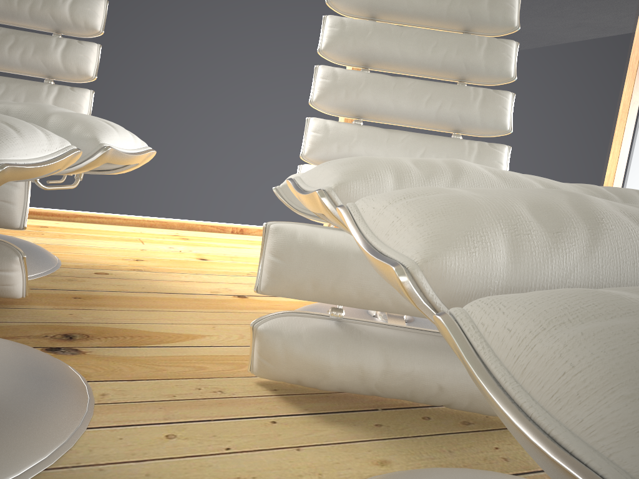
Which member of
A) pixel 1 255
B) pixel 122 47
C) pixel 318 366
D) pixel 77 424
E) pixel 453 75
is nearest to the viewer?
pixel 77 424

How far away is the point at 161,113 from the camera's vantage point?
93.3 inches

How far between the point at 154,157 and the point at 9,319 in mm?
1343

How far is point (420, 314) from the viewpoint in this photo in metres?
0.91

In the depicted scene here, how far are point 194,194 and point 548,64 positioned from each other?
2102mm

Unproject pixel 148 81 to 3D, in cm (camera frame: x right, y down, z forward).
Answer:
(-72, -60, 233)

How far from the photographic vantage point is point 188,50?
2.37 metres

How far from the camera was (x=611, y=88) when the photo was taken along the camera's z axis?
3326 mm

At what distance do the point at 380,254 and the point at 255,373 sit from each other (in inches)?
28.8

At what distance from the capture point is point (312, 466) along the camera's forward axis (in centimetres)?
76

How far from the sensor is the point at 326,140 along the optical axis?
1.48 metres

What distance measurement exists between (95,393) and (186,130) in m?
1.70

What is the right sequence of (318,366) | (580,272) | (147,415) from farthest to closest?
1. (318,366)
2. (147,415)
3. (580,272)

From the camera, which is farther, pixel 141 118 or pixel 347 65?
pixel 141 118

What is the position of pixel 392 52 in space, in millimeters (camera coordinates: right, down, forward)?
(203, -478, 1546)

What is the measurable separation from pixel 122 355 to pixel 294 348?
0.35 metres

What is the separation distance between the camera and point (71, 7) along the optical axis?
5.71 feet

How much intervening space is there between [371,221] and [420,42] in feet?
4.30

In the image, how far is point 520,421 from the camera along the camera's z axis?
190 mm

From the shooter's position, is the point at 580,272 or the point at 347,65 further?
the point at 347,65

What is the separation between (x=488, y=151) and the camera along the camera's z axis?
1475mm

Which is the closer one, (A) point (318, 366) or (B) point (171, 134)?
(A) point (318, 366)

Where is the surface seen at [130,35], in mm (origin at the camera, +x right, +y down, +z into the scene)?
(-777, -771, 2270)
